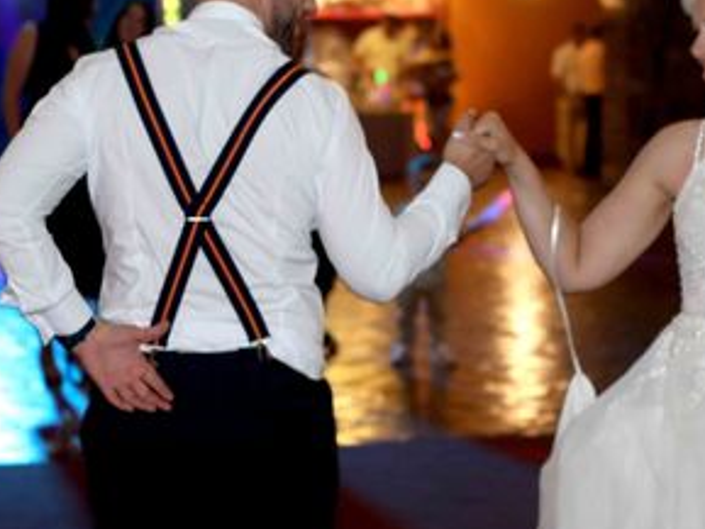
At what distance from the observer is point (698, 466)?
3416mm

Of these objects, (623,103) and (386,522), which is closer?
(386,522)

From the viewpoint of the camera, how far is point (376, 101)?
23.8m

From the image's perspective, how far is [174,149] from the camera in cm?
295

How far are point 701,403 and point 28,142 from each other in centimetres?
121

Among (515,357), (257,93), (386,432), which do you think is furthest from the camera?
(515,357)

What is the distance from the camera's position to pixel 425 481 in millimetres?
6939

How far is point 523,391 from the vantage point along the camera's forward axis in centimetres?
879

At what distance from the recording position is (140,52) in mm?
3011

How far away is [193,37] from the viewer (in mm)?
3005

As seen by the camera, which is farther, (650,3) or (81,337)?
(650,3)

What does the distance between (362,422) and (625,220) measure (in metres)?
4.37

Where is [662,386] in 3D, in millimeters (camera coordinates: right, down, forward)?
(535, 211, 3614)

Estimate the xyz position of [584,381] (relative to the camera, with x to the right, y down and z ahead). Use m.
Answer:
(0.42, 0.21, 3.78)

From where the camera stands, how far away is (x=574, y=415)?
370 cm

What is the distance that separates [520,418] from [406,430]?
51cm

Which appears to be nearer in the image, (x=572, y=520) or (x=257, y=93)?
(x=257, y=93)

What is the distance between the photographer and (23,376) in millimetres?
9262

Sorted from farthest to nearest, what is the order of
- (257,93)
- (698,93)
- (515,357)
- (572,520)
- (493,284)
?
(698,93), (493,284), (515,357), (572,520), (257,93)

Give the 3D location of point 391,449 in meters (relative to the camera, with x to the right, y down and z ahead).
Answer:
(0.14, 0.66, 7.51)

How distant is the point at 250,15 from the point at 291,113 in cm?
17

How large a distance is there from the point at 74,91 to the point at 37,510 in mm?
3749

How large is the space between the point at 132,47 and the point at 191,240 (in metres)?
0.30
